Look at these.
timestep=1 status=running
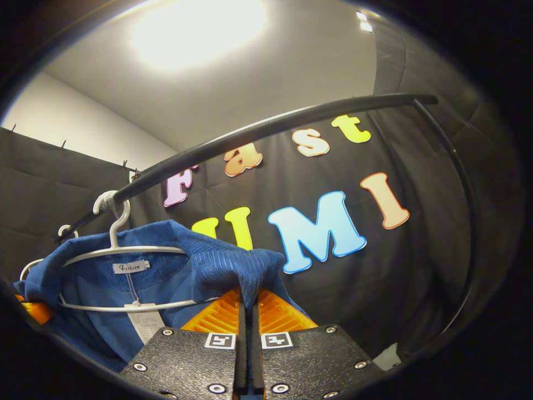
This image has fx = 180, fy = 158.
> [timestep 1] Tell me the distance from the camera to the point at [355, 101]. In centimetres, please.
13.4 centimeters.
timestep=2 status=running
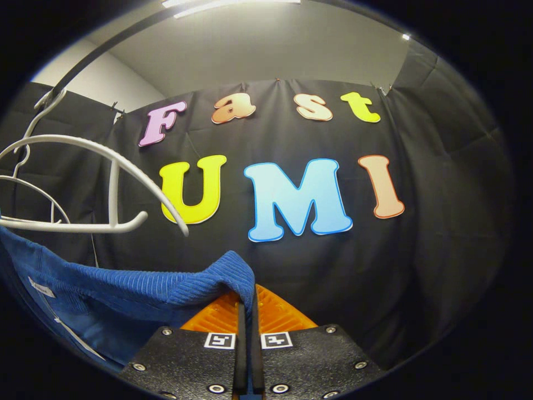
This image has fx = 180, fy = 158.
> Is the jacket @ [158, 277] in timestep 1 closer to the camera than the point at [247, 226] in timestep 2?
Yes.
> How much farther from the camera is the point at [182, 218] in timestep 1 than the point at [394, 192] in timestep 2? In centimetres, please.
27.1 centimeters.
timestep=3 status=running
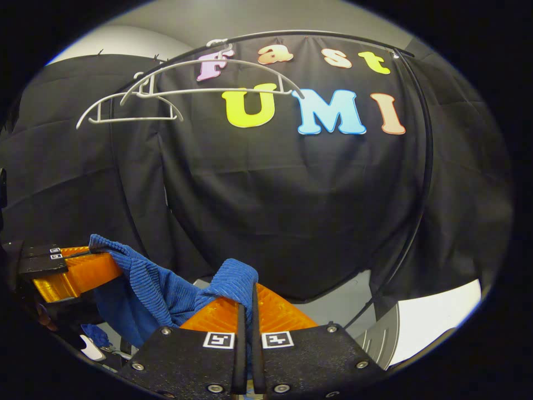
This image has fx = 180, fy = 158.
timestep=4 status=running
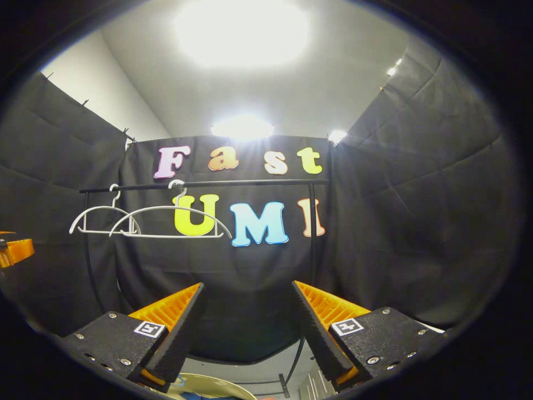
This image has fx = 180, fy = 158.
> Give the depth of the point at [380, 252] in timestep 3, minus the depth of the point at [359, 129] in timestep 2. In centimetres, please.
33.8 centimeters.
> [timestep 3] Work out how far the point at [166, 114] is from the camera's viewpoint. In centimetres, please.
91.0 centimeters.
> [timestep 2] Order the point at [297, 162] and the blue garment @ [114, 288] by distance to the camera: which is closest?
The blue garment @ [114, 288].
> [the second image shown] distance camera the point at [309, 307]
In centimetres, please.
50.7 centimeters.
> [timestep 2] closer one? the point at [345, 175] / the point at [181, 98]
The point at [345, 175].
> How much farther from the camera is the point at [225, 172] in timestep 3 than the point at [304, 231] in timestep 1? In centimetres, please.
21.8 centimeters.
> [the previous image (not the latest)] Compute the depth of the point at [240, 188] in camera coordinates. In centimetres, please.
94.2 centimeters.
